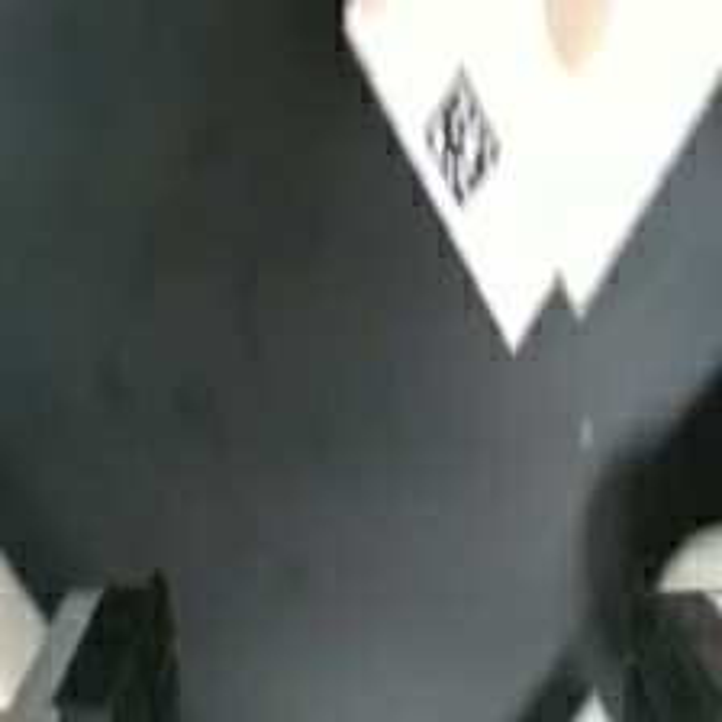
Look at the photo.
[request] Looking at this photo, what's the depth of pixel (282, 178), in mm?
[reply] 185
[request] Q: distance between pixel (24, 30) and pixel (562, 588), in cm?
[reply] 23.5
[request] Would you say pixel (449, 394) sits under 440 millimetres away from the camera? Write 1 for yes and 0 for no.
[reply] 1
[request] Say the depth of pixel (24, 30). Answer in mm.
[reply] 177
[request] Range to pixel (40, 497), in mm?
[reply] 204
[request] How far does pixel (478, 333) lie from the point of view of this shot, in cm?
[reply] 19.4
